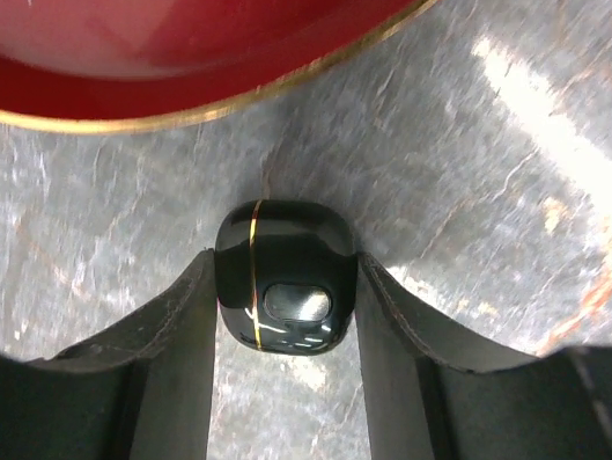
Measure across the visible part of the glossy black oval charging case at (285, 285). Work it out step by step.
Physical size ~ 4.8 cm
Endpoints: (285, 202), (285, 352)
Apparent size = 352 - 202 = 150 px
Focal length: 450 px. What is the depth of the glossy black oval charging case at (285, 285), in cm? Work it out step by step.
Depth = focal length * physical size / apparent size = 450 * 4.8 / 150 = 14.4 cm
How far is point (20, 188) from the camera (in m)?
0.17
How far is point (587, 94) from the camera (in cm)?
11.7
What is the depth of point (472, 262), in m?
0.14
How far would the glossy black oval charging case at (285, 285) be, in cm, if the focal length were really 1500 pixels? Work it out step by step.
Depth = focal length * physical size / apparent size = 1500 * 4.8 / 150 = 48.0 cm
